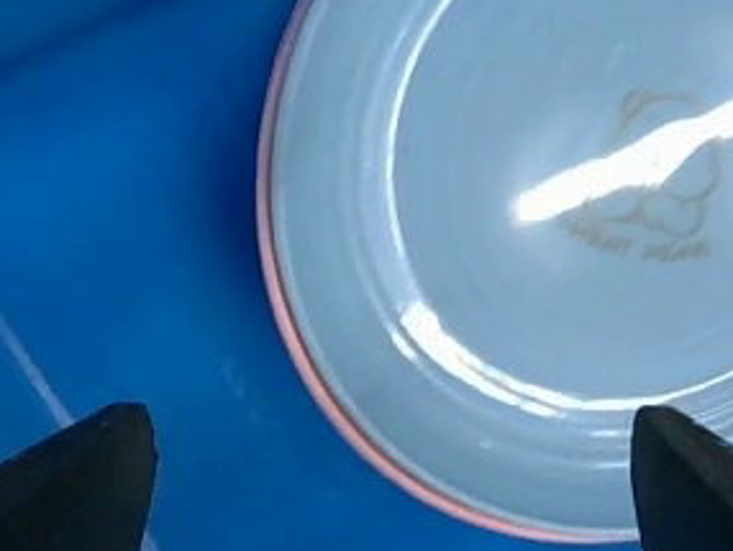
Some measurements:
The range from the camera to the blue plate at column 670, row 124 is 10.6 inches.
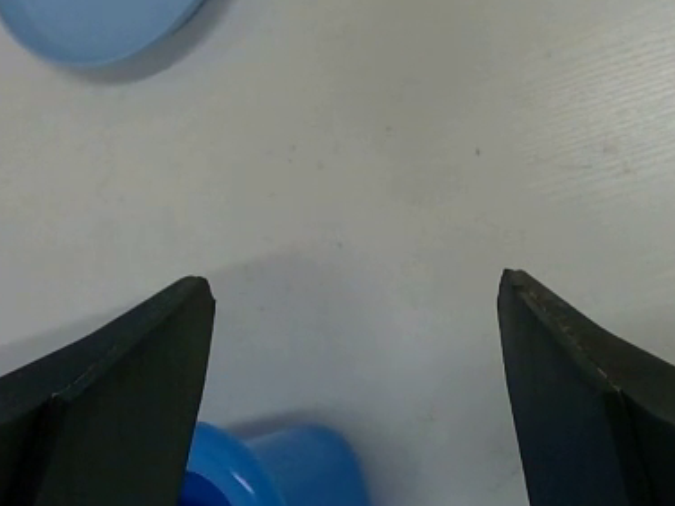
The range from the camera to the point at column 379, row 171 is 14.1 inches.
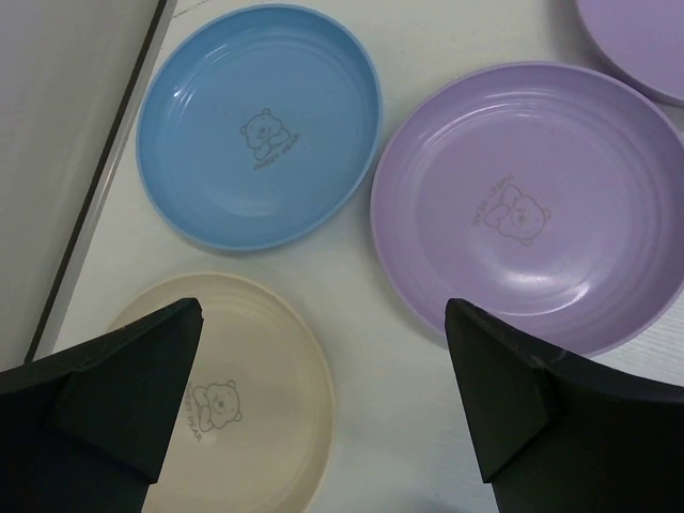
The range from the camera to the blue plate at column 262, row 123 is 13.2 inches.
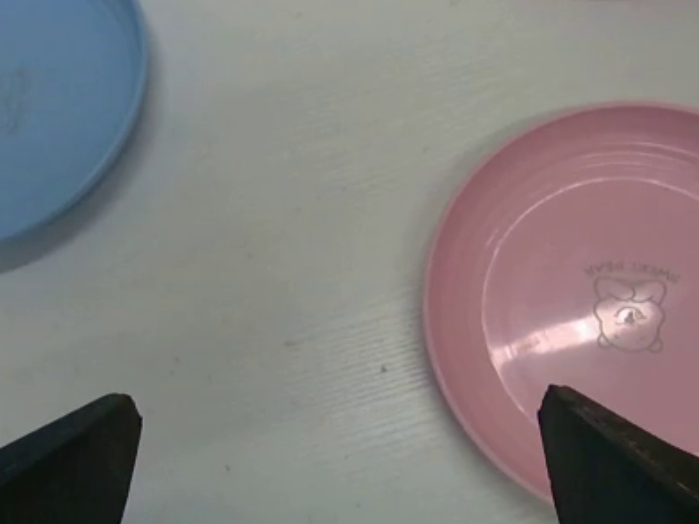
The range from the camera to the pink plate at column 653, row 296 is 13.1 inches.
